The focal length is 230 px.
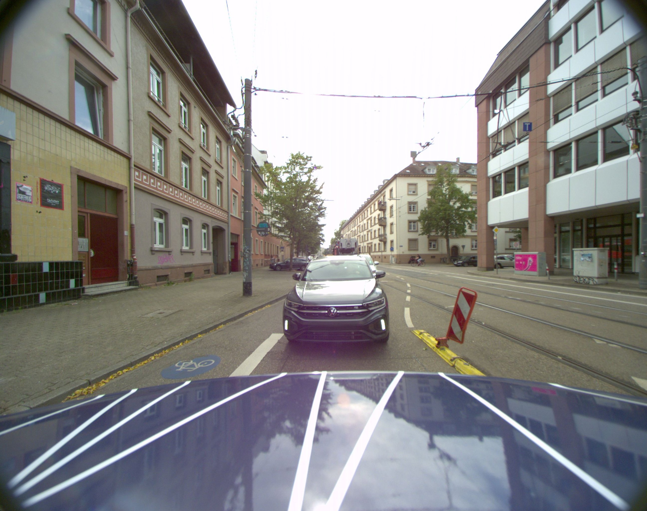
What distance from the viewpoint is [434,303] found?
744cm

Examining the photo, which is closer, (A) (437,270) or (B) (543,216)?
(B) (543,216)

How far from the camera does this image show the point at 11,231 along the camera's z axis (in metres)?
5.33

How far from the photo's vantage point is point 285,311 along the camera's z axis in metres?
3.64

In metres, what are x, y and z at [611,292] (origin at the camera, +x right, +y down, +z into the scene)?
(11.76, 1.39, 9.32)

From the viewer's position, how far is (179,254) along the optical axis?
11877mm

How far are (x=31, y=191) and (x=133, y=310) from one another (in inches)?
148

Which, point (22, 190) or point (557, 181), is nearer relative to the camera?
point (22, 190)

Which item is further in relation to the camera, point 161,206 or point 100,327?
point 161,206

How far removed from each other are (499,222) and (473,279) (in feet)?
22.2

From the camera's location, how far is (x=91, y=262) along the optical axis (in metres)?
7.40

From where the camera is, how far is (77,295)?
6.65m

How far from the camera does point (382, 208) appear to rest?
4530cm

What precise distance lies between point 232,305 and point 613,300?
528 inches

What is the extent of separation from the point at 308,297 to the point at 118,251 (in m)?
8.56

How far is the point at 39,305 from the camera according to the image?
572 cm

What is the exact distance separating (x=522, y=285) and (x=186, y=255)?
18.2 metres

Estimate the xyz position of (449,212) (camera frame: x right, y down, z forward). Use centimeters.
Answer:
(1681, -610, 3057)

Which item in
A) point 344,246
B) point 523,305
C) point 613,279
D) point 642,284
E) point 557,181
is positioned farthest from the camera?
point 344,246

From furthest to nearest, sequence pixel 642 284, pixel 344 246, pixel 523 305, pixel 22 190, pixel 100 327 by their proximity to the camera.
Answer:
pixel 344 246 > pixel 642 284 > pixel 523 305 > pixel 22 190 > pixel 100 327

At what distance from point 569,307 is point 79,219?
15259 millimetres

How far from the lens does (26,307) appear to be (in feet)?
17.9

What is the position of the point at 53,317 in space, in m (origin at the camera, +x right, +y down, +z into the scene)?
(-6.56, 1.42, 5.50)
